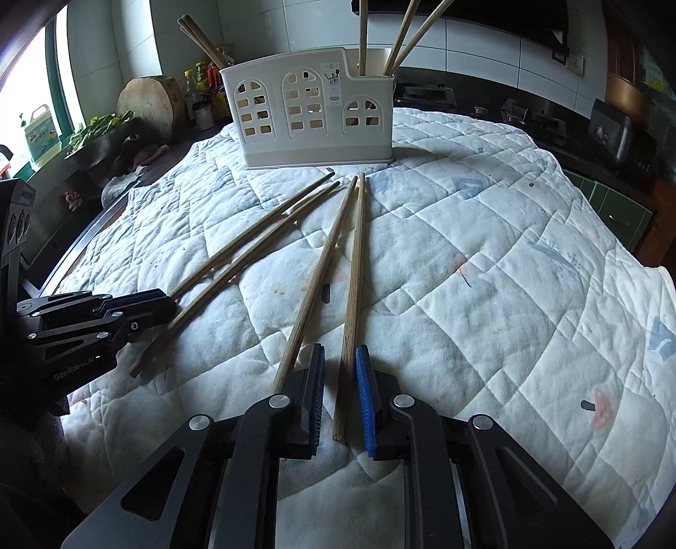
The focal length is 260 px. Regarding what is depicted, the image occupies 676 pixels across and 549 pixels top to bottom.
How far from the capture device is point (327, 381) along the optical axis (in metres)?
0.123

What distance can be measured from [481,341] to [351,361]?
7.4cm

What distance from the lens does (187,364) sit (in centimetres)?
13.3

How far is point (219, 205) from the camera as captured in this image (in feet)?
0.809

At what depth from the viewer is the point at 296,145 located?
0.269 metres

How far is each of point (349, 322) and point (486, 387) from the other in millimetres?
82

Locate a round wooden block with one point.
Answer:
(148, 105)

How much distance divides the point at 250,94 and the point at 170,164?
0.410 metres

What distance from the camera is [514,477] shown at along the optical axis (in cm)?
4.3

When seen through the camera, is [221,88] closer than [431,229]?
No

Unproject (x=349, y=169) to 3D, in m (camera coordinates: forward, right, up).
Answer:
(0.270, 0.014, 0.133)

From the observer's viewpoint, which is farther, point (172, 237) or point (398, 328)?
point (172, 237)

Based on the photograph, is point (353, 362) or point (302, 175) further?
point (302, 175)

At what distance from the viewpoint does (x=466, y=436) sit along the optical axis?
0.064 m

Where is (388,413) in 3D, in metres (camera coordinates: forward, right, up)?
(0.077, 0.017, -0.041)

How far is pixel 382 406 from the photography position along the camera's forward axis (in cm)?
8.0

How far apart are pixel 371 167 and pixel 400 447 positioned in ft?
0.908

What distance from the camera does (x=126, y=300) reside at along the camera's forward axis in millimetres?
130
